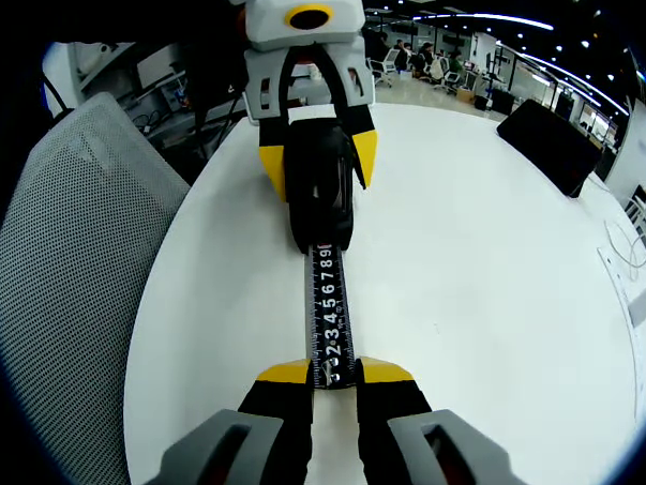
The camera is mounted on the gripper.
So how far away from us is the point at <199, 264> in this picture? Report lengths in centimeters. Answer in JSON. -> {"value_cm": 17.7}
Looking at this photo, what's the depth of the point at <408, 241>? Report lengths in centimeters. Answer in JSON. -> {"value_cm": 17.7}
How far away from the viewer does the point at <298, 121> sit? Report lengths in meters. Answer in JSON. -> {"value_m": 0.150}
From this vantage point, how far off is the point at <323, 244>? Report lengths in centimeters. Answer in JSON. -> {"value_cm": 16.4}
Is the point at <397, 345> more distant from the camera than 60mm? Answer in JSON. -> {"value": true}
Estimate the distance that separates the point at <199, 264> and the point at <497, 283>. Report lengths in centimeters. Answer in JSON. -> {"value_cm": 25.3}
